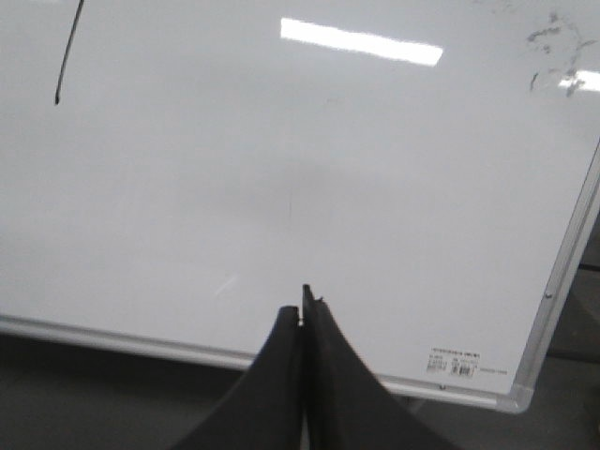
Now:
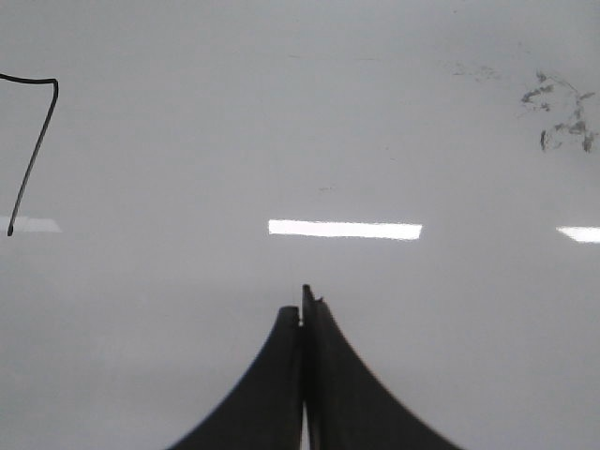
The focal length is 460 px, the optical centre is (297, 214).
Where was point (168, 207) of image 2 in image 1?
[193, 97]
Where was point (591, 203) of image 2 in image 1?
[555, 143]
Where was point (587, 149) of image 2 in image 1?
[569, 95]
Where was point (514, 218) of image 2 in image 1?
[487, 147]
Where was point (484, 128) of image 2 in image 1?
[485, 62]
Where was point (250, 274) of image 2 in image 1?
[260, 163]
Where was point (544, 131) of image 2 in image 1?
[537, 73]
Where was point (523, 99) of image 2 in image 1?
[529, 38]
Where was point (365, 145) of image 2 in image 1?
[375, 63]
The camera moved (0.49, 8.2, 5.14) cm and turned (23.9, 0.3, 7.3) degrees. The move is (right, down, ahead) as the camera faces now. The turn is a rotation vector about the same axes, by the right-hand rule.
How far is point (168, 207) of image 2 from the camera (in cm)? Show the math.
Same point in image 1: (193, 97)
Lens distortion: small
Without the rotation = (193, 97) rotated by (-23.9, -0.3, -7.3) degrees = (190, 306)
Parallax in y = 306 - 207 = 99 px
Pixels from centre = 306 - 214 = 92 px
Depth = (focal length * move down - pixels from centre * move ahead) / parallax = (460 * 8.2 - 92 * 5.14) / 99 = (3772 - 472.88) / 99 = 3299.12 / 99 = 33.3 cm
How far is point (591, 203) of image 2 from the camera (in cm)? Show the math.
Same point in image 1: (555, 143)
Lens distortion: small
Without the rotation = (555, 143) rotated by (-23.9, -0.3, -7.3) degrees = (555, 305)
Parallax in y = 305 - 203 = 102 px
Pixels from centre = 305 - 214 = 91 px
Depth = (focal length * move down - pixels from centre * move ahead) / parallax = (460 * 8.2 - 91 * 5.14) / 102 = (3772 - 467.74) / 102 = 3304.26 / 102 = 32.4 cm
